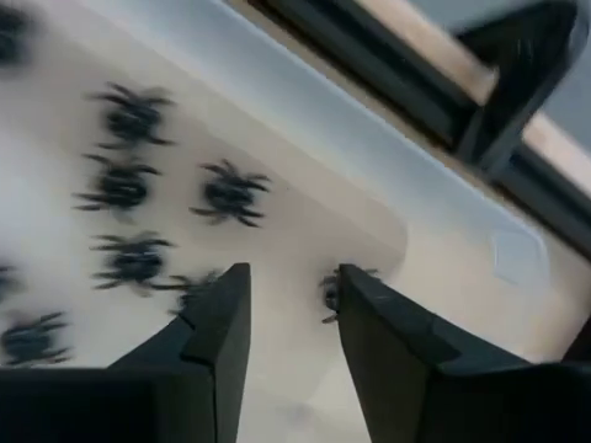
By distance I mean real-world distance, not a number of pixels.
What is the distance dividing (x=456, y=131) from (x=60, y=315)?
0.187 metres

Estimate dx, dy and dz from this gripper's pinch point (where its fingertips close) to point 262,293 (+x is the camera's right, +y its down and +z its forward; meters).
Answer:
(-0.016, 0.015, 0.071)

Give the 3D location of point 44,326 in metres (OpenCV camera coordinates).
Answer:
(-0.104, 0.044, 0.158)

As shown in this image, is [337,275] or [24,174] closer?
[24,174]

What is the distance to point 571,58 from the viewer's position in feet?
0.532

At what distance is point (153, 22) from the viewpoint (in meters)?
0.152

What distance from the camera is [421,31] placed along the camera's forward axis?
0.182m

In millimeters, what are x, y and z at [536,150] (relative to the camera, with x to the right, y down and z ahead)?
(111, -33, 193)

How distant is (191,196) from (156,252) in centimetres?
2.8

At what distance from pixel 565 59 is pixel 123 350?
0.700 feet

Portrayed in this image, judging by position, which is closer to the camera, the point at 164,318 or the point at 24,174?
the point at 24,174

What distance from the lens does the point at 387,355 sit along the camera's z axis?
0.253 feet

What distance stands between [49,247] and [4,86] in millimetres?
64

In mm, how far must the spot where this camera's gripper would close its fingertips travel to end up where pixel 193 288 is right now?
78

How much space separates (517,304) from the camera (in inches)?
8.45

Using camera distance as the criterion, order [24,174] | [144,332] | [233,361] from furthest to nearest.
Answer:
[144,332] → [24,174] → [233,361]

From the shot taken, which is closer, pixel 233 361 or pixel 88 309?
pixel 233 361

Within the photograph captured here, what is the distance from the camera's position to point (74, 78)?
14.8 centimetres

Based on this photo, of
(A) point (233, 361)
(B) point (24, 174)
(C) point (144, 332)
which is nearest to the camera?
(A) point (233, 361)

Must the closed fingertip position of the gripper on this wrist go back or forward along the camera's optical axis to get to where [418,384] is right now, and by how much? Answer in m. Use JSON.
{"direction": "back", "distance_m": 0.043}

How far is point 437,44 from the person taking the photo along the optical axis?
0.604 feet

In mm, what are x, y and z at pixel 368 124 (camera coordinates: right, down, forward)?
(32, -43, 179)

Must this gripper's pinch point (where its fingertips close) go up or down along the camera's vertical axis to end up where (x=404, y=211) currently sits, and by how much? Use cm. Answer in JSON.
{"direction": "up", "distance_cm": 2.3}

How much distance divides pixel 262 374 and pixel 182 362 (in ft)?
0.457

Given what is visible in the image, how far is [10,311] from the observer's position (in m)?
0.154

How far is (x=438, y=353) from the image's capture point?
6.5 centimetres

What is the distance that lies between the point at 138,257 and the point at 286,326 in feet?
0.241
